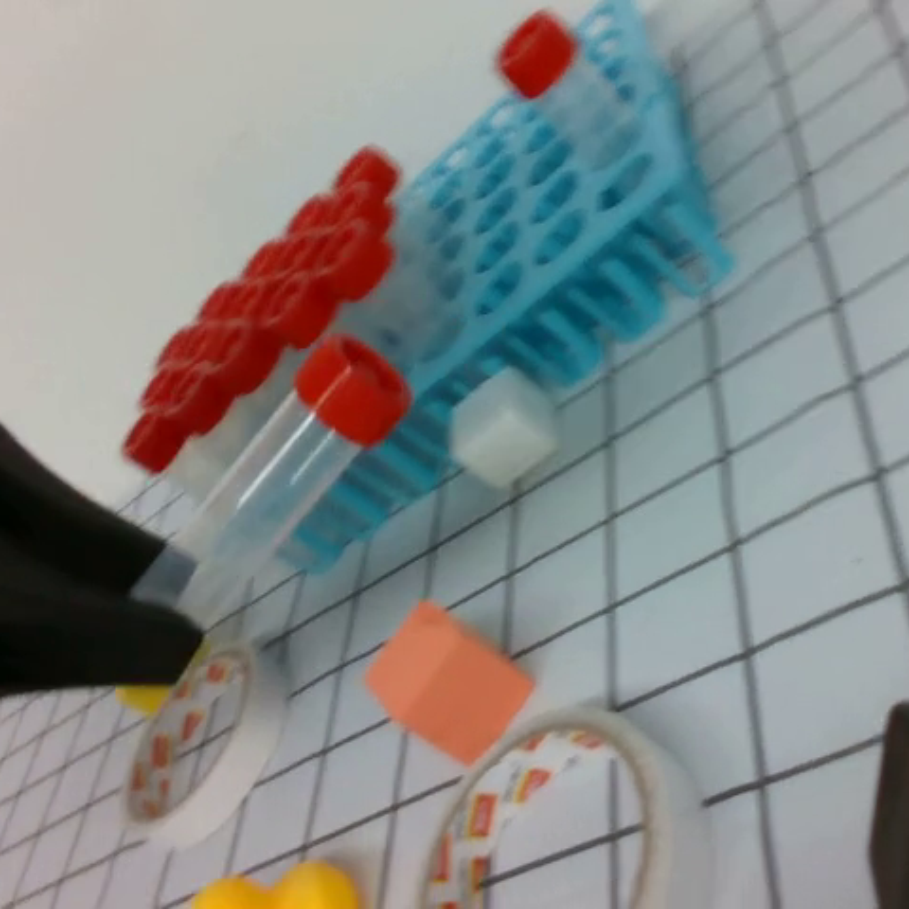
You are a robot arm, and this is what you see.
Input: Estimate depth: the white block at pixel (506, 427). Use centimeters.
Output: 42.9 centimeters
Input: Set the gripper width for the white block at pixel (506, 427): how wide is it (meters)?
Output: 0.045 meters
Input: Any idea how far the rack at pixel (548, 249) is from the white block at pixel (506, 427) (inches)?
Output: 2.8 inches
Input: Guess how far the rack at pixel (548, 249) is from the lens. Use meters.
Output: 0.439 meters
